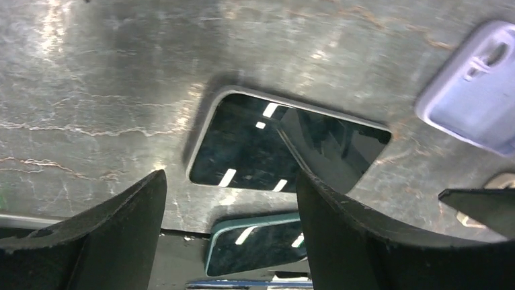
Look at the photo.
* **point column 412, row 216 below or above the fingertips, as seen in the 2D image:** Below
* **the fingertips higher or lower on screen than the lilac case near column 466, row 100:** Lower
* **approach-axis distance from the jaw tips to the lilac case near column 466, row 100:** 8.1 cm
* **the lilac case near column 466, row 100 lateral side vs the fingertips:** Right
